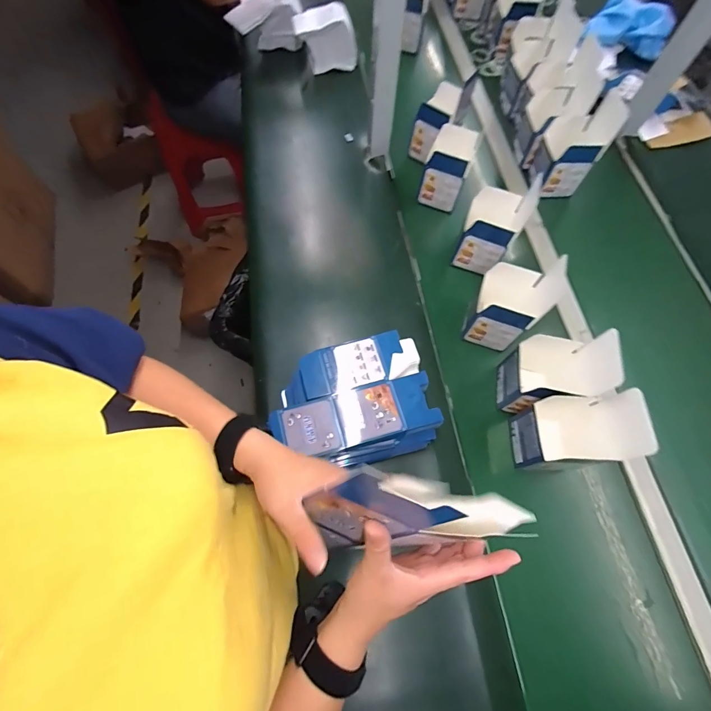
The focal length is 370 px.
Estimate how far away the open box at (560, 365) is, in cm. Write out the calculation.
Opposite edges: (496, 380), (621, 354)
Physical span ≈ 19.2 cm
Apparent span = √((621 − 496)² + (380 − 354)²) = 128 px
Depth = focal length × physical span ÷ apparent span = 370 × 19.2 ÷ 128 = 55.5 cm
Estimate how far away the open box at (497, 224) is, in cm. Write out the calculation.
Opposite edges: (540, 173), (475, 273)
Physical span ≈ 21.6 cm
Apparent span = √((540 − 475)² + (273 − 173)²) = 119 px
Depth = focal length × physical span ÷ apparent span = 370 × 21.6 ÷ 119 = 67.2 cm
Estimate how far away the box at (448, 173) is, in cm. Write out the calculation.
Opposite edges: (464, 127), (429, 207)
Physical span ≈ 17.5 cm
Apparent span = √((464 − 429)² + (207 − 127)²) = 87 px
Depth = focal length × physical span ÷ apparent span = 370 × 17.5 ÷ 87 = 74.4 cm
